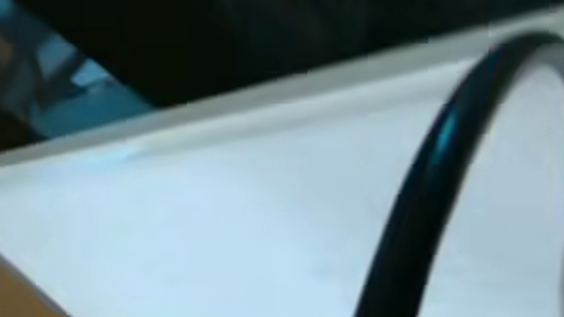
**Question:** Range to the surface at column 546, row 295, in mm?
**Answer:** Estimated at 598mm.

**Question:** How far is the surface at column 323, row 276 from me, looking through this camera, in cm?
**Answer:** Approximately 73.7cm.

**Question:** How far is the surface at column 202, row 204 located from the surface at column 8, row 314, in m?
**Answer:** Around 0.534m, point to point.

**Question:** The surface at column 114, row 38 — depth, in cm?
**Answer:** The surface at column 114, row 38 sits about 77.2cm away.

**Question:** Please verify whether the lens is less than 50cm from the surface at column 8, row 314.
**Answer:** No.

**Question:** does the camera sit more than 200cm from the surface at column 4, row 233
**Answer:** No.

